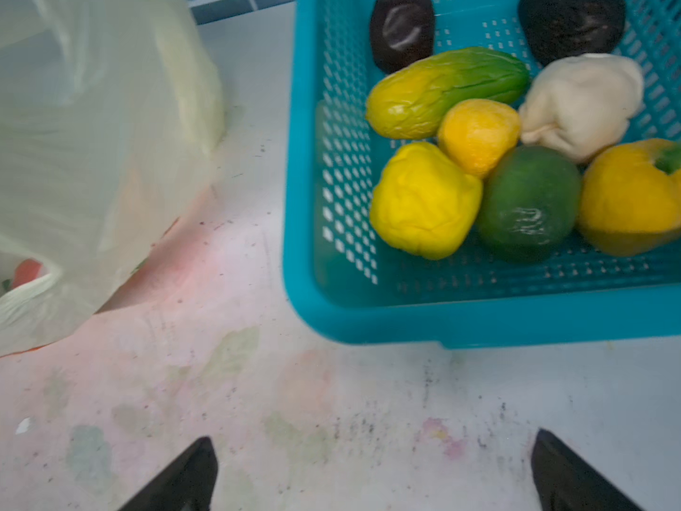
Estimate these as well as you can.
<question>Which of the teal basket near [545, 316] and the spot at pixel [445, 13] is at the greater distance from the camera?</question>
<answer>It's the spot at pixel [445, 13].</answer>
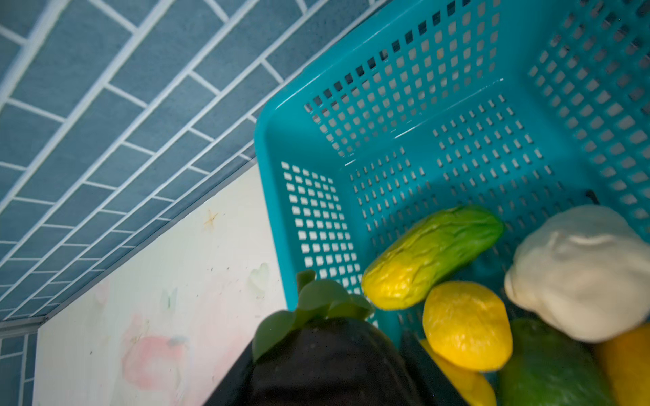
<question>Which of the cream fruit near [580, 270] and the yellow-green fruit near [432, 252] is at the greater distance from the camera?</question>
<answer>It's the yellow-green fruit.</answer>
